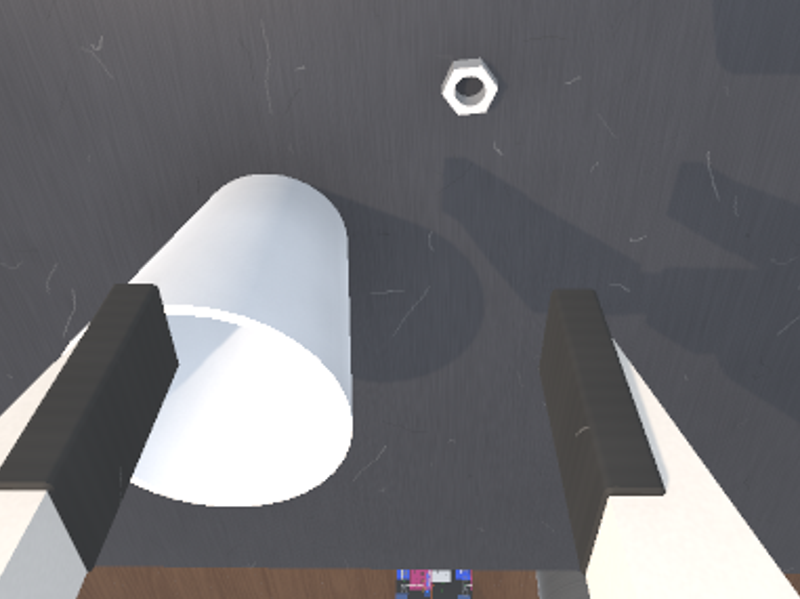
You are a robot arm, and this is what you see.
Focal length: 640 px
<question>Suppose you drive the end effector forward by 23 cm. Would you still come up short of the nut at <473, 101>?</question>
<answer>Nope</answer>
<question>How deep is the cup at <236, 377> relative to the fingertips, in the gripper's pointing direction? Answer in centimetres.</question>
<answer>7.7</answer>
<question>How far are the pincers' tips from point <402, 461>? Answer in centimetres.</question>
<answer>23.6</answer>
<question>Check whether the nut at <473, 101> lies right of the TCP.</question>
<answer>Yep</answer>
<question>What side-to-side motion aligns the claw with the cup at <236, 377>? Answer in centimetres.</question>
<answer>5.6 left</answer>
